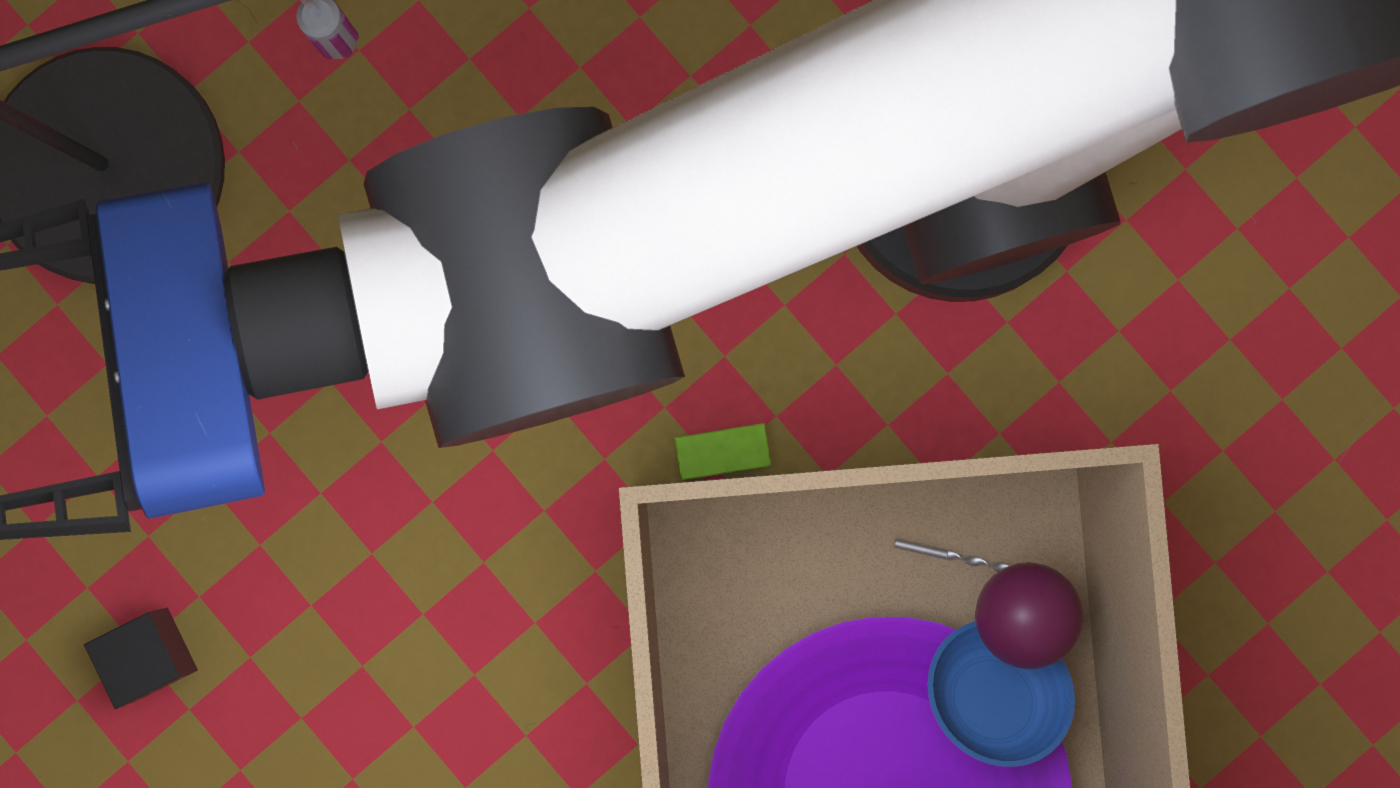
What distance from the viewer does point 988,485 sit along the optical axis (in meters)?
1.108

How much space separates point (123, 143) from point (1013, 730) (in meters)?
0.593

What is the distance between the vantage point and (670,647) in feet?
3.622

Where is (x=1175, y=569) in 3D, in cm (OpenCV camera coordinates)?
(26.9, 9.9, 110.9)

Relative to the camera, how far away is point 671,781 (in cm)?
110.1

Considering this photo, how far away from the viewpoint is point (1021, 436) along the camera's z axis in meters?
1.112

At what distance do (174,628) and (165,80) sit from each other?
1.013ft

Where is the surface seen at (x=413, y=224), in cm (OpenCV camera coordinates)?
(-11.4, -6.7, 78.0)

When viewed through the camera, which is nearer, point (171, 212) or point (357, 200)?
point (171, 212)

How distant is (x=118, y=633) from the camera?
106.8 centimetres

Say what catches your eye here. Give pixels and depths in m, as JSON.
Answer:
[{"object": "ball", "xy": [1029, 615], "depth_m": 1.017}, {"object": "bowl", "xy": [998, 702], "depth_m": 1.068}]

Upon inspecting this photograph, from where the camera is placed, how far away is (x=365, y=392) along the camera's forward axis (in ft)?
3.653

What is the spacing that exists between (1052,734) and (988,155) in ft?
1.488

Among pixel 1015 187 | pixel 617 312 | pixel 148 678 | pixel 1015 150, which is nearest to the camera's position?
pixel 1015 150

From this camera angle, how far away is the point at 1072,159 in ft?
2.788

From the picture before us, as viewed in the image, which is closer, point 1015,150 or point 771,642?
point 1015,150

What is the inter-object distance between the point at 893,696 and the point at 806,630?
0.199 feet

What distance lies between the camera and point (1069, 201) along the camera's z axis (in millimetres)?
953
